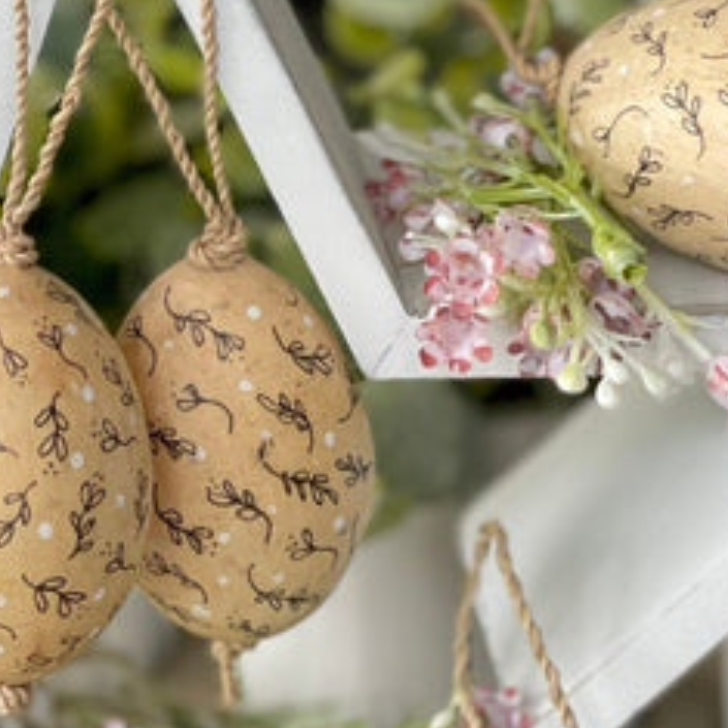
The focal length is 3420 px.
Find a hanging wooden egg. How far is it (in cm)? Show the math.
Location: (1, 475)
Edge pixels: (1, 264), (4, 704)
Size in the image = sqrt((4 - 1)**2 + (704 - 264)**2) = 440 px
Actual size ~ 6.2 cm
Depth = focal length * actual size / size in the image = 3420 * 6.2 / 440 = 48.2 cm
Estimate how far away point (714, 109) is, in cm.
50.5
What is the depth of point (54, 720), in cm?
62.3
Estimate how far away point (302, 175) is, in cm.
50.1
